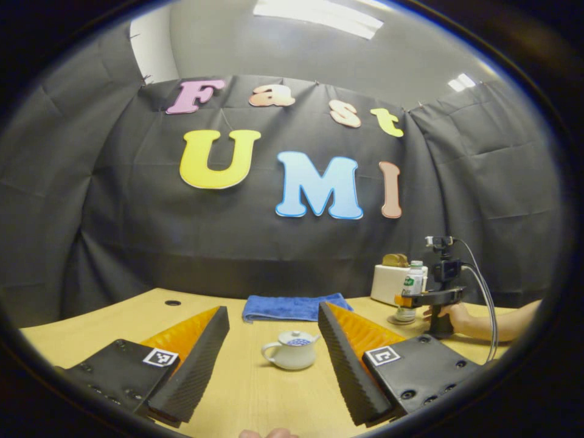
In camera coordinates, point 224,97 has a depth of 91 centimetres.
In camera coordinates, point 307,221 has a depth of 81 centimetres.
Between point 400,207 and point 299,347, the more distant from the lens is point 400,207.
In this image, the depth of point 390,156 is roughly 101 centimetres.
